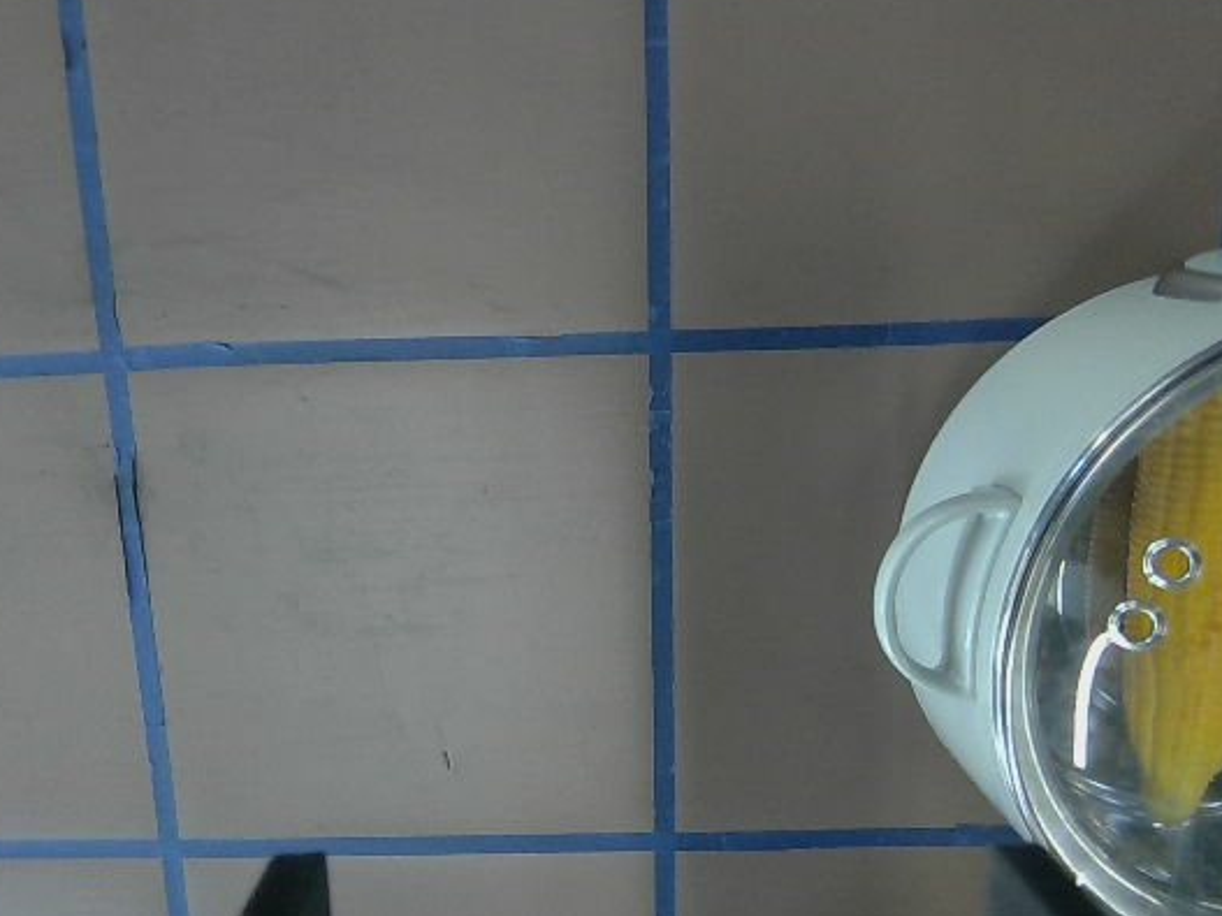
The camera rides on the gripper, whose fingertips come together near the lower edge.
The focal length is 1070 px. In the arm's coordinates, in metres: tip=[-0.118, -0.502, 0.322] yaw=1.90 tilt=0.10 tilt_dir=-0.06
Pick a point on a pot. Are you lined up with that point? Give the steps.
Pot: at (1086, 599)
Where the gripper would land: (621, 472)
Error right in the image: about 0.181 m
Error up in the image: about -0.039 m
Image right, in the arm's axes = (cos(yaw), sin(yaw)) = (cos(1.90), sin(1.90)) = (-0.323, 0.946)
Image up, in the arm's axes = (-sin(yaw), cos(yaw)) = (-0.946, -0.323)
Move = error right * image right + error up * image up = 0.181 * (-0.323, 0.946) + (-0.039) * (-0.946, -0.323) = (-0.022, 0.184) m
Goal = tip + move = (-0.118, -0.502) + (-0.022, 0.184) = (-0.140, -0.318) m
Length of the move = sqrt((-0.022)^2 + 0.184^2) = 0.185 m
Lined up (within 0.02 m)? 0.185 >= 0.02, so no
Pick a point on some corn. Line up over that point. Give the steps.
Corn: at (1216, 478)
Where the gripper would land: (621, 472)
Error right in the image: about 0.208 m
Error up in the image: about 0.016 m
Image right, in the arm's axes = (cos(yaw), sin(yaw)) = (cos(1.90), sin(1.90)) = (-0.323, 0.946)
Image up, in the arm's axes = (-sin(yaw), cos(yaw)) = (-0.946, -0.323)
Move = error right * image right + error up * image up = 0.208 * (-0.323, 0.946) + 0.016 * (-0.946, -0.323) = (-0.082, 0.192) m
Goal = tip + move = (-0.118, -0.502) + (-0.082, 0.192) = (-0.200, -0.310) m
Length of the move = sqrt((-0.082)^2 + 0.192^2) = 0.209 m
Already lined up (within 0.02 m)? 0.209 >= 0.02, so no
